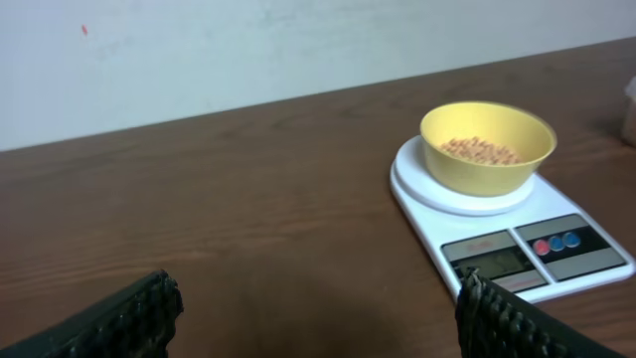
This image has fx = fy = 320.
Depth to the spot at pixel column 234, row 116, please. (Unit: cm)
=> approx. 57.6 cm
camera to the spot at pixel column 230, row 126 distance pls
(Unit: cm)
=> approx. 54.5 cm
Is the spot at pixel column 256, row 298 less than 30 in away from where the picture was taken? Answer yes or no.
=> yes
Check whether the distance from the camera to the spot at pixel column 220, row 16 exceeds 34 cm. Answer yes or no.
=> yes
